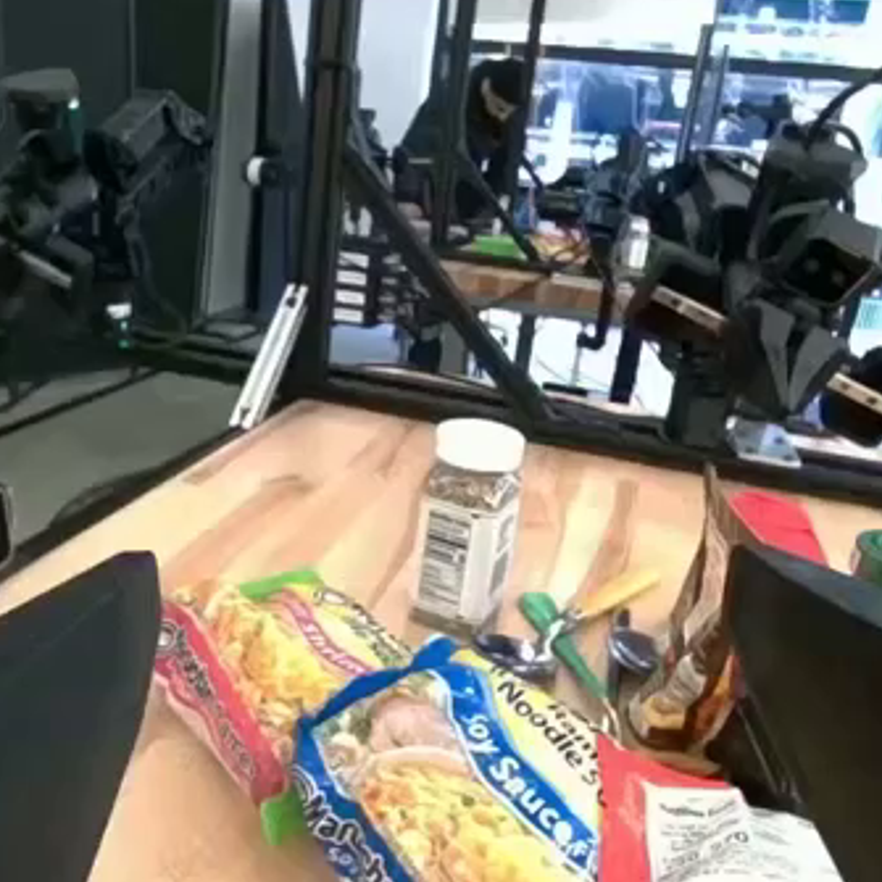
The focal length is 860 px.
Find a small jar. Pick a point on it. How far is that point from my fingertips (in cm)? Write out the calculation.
Where the fingertips would meet: at (467, 596), depth ≈ 10.9 cm
Small jar: at (472, 491), depth ≈ 42.4 cm
Forward = object depth - fingertip depth = 42.4 - 10.9 = 31.5 cm
Right of the fingertips ≈ 3.3 cm
Down from the fingertips ≈ 0.2 cm
Total distance = √(forward² + right² + down²) = √(31.5² + 3.3² + 0.2²) = 31.7 cm
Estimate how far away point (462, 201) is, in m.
2.006
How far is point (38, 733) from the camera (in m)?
0.076
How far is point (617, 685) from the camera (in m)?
0.420
